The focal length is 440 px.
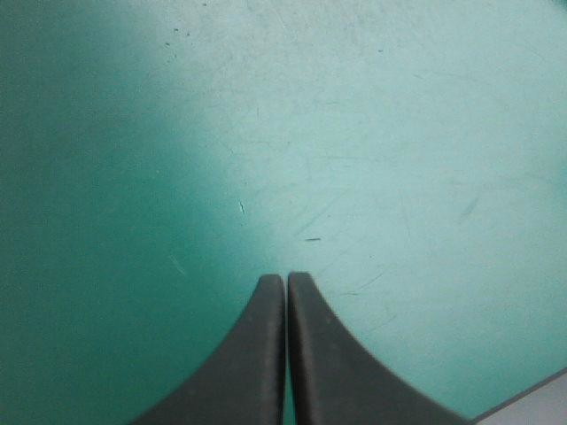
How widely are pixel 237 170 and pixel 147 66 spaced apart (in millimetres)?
108

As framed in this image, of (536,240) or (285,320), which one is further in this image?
(536,240)

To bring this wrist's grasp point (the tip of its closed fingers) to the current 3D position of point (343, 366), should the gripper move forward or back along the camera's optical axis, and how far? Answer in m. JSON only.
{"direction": "back", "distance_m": 0.046}

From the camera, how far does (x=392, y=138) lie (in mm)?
295

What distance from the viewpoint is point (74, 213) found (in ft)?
0.97

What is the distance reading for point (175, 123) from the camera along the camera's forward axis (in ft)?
1.02

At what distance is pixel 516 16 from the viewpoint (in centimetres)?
31.3

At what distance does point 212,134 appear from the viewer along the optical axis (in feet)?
1.00

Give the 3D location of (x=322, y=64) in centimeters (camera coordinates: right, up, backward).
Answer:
(3.1, 9.1, -31.5)

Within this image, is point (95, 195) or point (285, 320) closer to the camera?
point (285, 320)

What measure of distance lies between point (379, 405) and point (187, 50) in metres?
0.31

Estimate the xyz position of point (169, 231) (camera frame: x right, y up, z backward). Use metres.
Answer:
(-0.072, -0.027, -0.288)

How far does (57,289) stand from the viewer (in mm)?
281

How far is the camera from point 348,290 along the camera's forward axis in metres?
0.27

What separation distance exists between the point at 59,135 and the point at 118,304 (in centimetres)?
12.8

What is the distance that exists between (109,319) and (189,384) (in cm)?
23.0

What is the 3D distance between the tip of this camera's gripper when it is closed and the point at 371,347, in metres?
0.16

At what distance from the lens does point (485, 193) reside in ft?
0.92

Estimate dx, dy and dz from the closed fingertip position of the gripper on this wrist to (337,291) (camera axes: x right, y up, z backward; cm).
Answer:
(3.3, -3.1, -14.9)

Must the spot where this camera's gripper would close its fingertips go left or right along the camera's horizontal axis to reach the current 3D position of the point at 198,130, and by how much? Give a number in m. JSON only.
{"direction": "left", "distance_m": 0.058}

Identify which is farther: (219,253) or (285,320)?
(219,253)

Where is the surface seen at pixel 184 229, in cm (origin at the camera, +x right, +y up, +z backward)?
(-6.2, -2.6, -28.7)

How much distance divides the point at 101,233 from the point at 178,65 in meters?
0.13

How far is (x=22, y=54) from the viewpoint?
33.5cm
